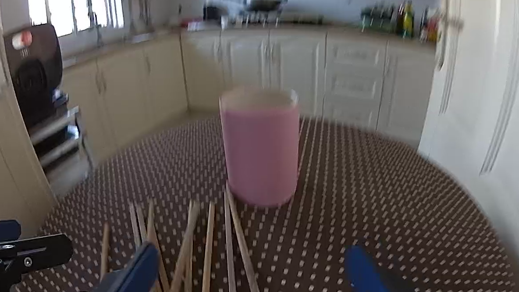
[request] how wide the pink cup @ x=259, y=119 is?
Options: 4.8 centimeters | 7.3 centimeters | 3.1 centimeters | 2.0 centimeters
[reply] 7.3 centimeters
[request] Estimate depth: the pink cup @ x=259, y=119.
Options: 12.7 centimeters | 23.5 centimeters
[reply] 23.5 centimeters
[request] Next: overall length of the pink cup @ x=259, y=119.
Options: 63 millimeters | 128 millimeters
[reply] 128 millimeters
